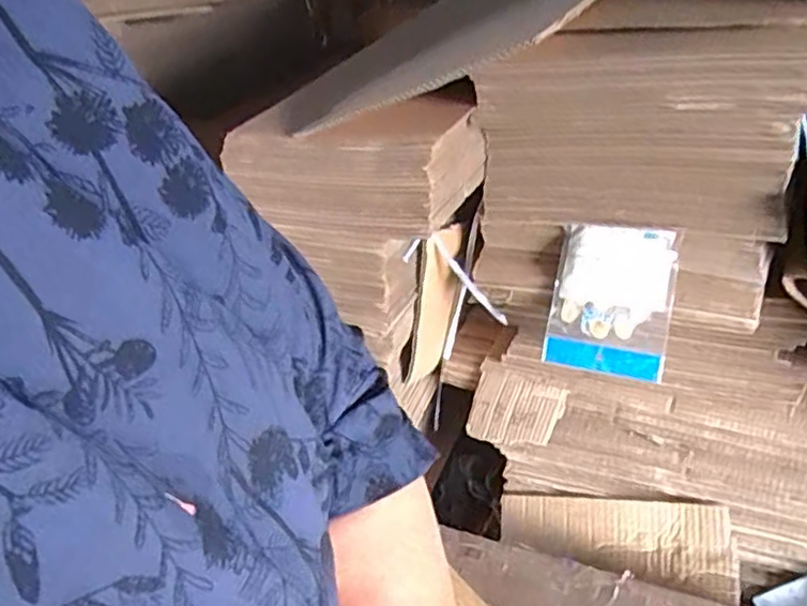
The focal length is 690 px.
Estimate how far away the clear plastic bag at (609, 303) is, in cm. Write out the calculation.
Opposite edges: (628, 226), (602, 374)
Actual size ≈ 18.0 cm
Size in the image = √((628 - 602)² + (374 - 226)²) = 150 px
Distance from the camera = focal length × actual size / size in the image = 690 × 18.0 / 150 = 82.8 cm
